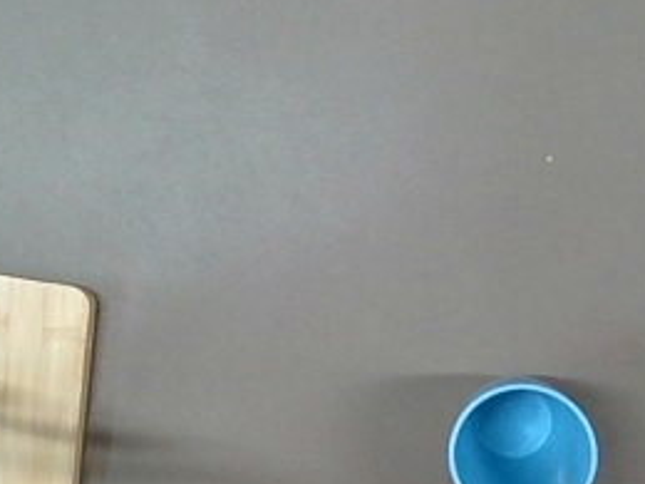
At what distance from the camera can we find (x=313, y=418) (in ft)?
2.024

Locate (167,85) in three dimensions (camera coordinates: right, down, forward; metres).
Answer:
(-0.093, -0.094, 0.629)

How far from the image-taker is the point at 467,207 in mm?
603

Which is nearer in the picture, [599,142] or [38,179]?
[599,142]

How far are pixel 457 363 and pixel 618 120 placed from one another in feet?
0.592

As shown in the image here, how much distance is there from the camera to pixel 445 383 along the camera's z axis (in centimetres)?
60.5

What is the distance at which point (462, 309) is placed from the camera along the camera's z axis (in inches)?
23.75

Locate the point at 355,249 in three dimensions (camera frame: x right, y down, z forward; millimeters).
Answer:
(22, 6, 613)

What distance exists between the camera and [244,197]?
2.043 ft

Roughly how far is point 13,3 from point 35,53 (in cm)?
3.2

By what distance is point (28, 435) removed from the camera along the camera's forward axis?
0.633 metres

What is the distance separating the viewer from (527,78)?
0.598 metres

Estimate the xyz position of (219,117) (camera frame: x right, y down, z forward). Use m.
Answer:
(-0.061, -0.074, 0.625)

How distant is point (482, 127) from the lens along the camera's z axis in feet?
1.974

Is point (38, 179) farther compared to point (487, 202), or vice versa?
point (38, 179)

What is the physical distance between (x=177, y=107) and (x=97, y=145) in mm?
55

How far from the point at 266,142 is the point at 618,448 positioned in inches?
11.58

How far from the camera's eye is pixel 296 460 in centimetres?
61.8

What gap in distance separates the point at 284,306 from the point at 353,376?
6.2 centimetres

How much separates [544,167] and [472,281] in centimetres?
8.3
